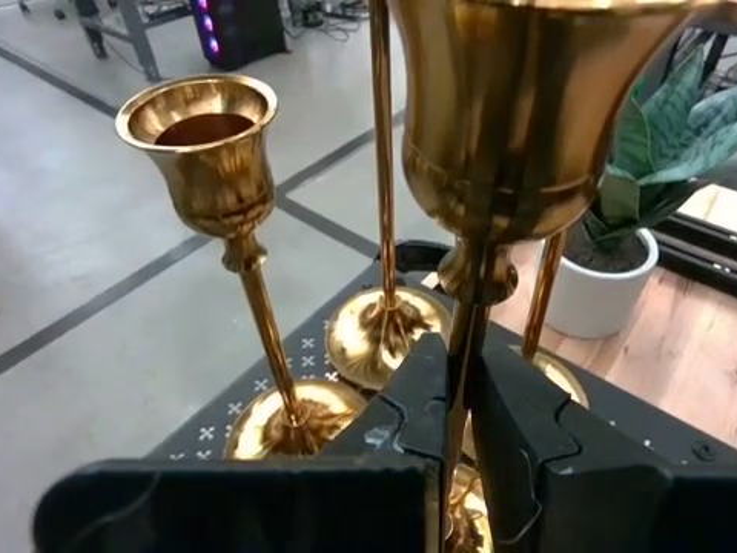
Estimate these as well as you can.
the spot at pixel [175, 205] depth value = 0.1 m
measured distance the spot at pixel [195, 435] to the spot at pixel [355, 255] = 1.5 m
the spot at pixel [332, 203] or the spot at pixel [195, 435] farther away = the spot at pixel [332, 203]
